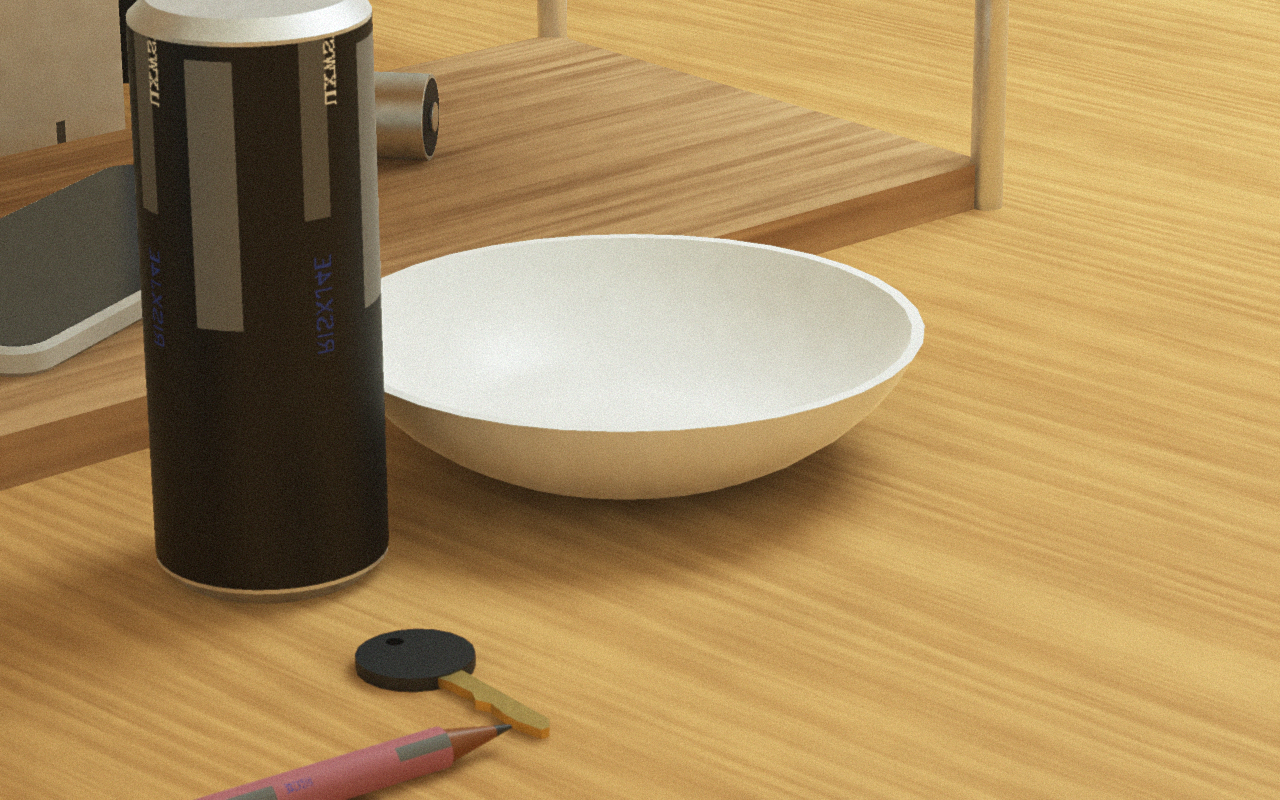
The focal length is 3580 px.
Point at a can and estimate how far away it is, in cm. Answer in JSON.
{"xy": [260, 292], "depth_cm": 76.9}
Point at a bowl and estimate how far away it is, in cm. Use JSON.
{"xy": [637, 360], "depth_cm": 92.6}
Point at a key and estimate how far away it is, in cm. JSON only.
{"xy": [438, 670], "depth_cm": 75.7}
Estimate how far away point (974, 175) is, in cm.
106.7
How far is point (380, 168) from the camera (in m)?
1.065
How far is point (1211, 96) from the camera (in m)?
1.186
